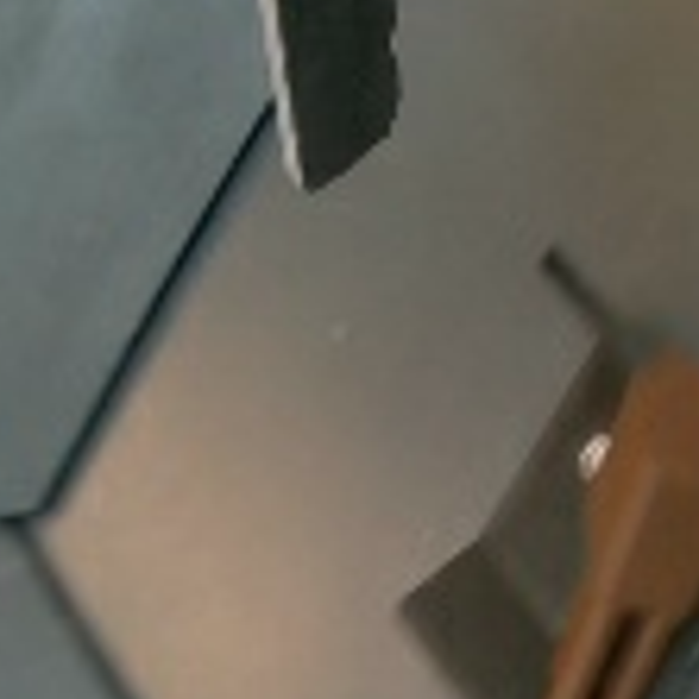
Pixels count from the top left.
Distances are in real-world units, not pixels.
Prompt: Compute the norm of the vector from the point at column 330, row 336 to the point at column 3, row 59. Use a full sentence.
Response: From the point at column 330, row 336 to the point at column 3, row 59 it is 0.154 meters.

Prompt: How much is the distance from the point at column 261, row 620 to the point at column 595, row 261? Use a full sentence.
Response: The actual distance between the point at column 261, row 620 and the point at column 595, row 261 is close to 0.172 meters.

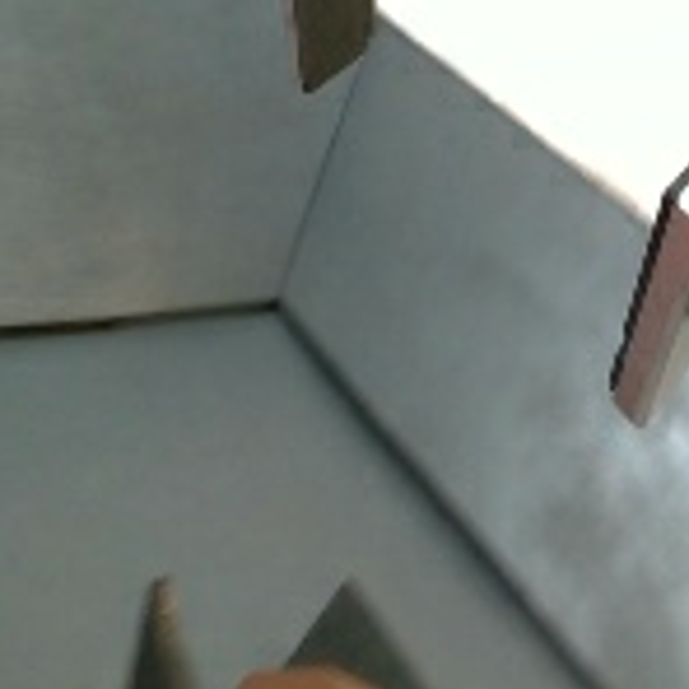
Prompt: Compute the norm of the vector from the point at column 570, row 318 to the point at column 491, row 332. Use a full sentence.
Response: From the point at column 570, row 318 to the point at column 491, row 332 it is 0.051 meters.

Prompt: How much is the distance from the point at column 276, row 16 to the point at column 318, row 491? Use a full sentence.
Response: The actual distance between the point at column 276, row 16 and the point at column 318, row 491 is close to 0.281 meters.

